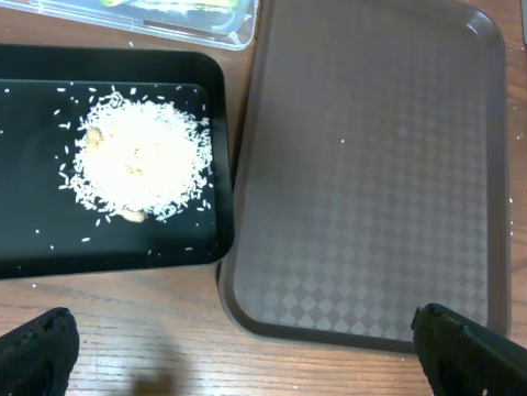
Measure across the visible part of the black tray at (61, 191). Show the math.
Physical size ≈ 18.8 cm
Edge pixels: (61, 47), (61, 273)
Size in the image = 273 - 47 = 226 px
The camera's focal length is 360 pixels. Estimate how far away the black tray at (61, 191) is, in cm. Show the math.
Distance = focal length × physical size / size in the image = 360 × 18.8 / 226 = 29.9 cm
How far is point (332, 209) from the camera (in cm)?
35.4
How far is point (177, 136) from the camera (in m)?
0.334
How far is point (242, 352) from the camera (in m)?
0.314
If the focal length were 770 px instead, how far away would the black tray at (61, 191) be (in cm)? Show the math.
Distance = focal length × physical size / size in the image = 770 × 18.8 / 226 = 64.1 cm
